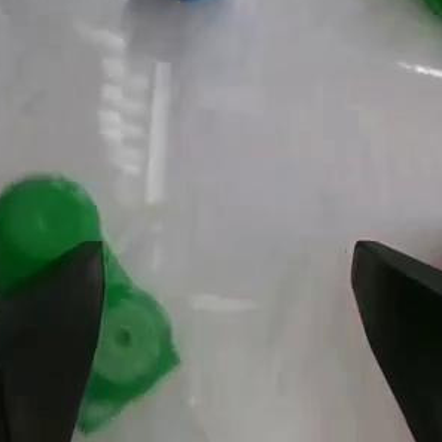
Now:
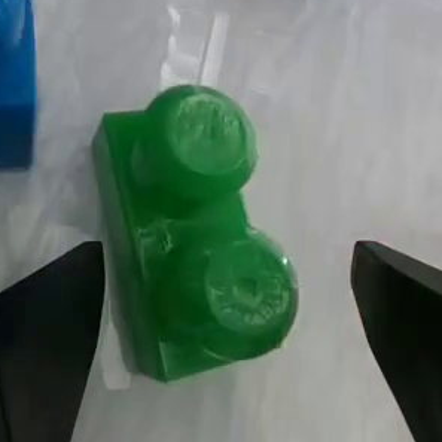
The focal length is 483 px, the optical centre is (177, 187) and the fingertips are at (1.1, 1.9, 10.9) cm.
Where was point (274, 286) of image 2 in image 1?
[150, 332]
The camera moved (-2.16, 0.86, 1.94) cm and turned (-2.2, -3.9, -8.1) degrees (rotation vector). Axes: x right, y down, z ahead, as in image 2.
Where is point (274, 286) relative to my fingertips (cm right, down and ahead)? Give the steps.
Match in image 1: (150, 332)
Lens distortion: small
Corrected for the turn = (150, 332) rotated by (2.2, 3.9, 8.1) degrees = (164, 309)
Parallax in x = 164 - 274 = -110 px
Pixels from centre = 164 - 177 = -13 px
Depth = (focal length × move right - pixels from centre × move ahead) / parallax = (483 × (-2.16) - (-13) × 1.94) / (-110) = (-1043.28 - (-25.22)) / (-110) = -1018.06 / (-110) = 9.3 cm
Right of the camera = (x - centre x) × depth / focal length = (274 - 177) × 9.3 / 483 = 1.9 cm
Down from the camera = (y - centre y) × depth / focal length = (286 - 187) × 9.3 / 483 = 1.9 cm
Offset = (right, down, depth) - fingertips = (1.9, 1.9, 9.3) - (1.1, 1.9, 10.9) = (0.8, 0.0, -1.6) cm
Is that point where the fingertips would close? yes
